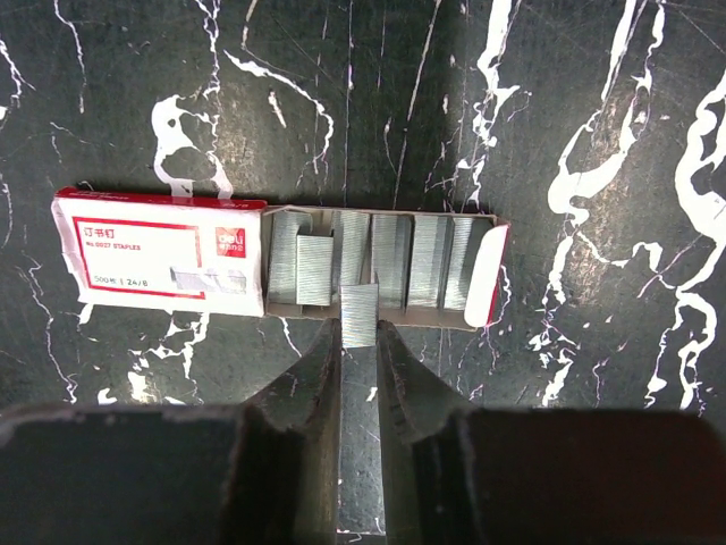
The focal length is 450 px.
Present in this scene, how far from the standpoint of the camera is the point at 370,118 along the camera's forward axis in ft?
0.455

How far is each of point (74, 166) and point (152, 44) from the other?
0.164ft

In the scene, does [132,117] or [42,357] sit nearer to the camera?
[132,117]

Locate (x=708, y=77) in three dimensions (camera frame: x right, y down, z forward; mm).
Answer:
(101, -59, 130)

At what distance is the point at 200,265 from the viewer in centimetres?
14.9

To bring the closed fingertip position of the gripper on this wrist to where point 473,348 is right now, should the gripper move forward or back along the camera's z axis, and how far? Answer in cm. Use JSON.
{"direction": "forward", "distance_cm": 2.4}

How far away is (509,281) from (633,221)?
0.045 m

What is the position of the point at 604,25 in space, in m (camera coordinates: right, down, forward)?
(0.068, -0.072, 0.125)

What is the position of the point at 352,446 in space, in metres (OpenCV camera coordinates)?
(-0.007, 0.076, 0.198)

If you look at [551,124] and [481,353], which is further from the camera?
[481,353]

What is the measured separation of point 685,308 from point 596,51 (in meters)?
0.099

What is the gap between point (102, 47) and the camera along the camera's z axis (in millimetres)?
132

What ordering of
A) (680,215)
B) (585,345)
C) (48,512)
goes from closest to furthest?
(48,512) → (680,215) → (585,345)

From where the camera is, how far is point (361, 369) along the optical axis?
7.07 inches

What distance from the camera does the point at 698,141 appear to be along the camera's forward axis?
0.452ft

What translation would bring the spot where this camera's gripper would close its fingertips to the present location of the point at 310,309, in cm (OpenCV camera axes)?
(-1.9, -0.8, 1.4)

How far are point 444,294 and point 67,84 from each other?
0.141 m

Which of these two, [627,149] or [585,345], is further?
[585,345]

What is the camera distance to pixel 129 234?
0.145m

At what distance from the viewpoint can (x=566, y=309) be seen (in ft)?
0.540

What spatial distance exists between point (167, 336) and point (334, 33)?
0.127 metres

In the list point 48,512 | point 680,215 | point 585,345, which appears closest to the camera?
point 48,512

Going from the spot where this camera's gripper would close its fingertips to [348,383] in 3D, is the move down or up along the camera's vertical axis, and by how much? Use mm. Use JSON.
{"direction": "down", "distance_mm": 24}

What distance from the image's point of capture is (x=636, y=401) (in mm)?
182

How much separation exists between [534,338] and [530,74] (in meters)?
0.094

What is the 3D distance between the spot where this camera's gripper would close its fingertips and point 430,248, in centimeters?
3.8

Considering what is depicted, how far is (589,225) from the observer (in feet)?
0.494
